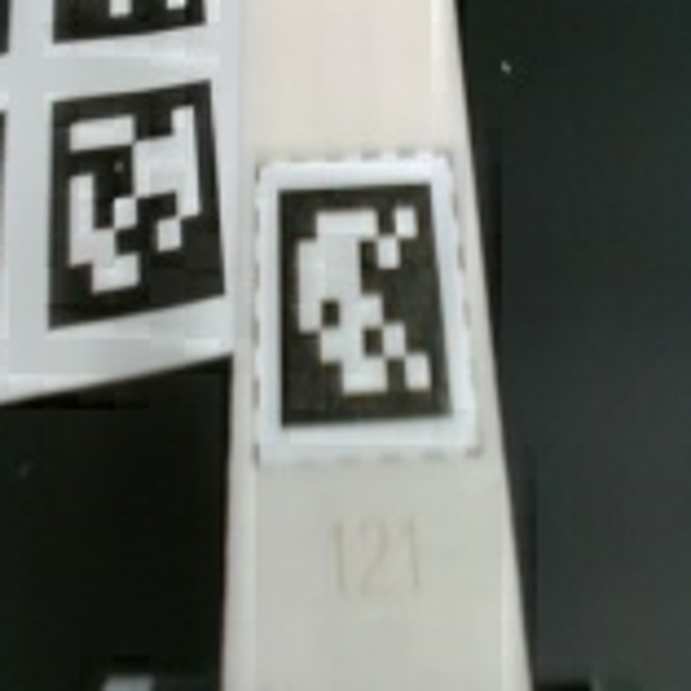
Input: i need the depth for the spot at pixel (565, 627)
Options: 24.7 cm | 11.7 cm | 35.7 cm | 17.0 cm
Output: 17.0 cm
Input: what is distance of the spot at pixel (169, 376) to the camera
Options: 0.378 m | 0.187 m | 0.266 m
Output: 0.187 m
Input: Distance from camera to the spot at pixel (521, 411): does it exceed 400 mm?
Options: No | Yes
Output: No
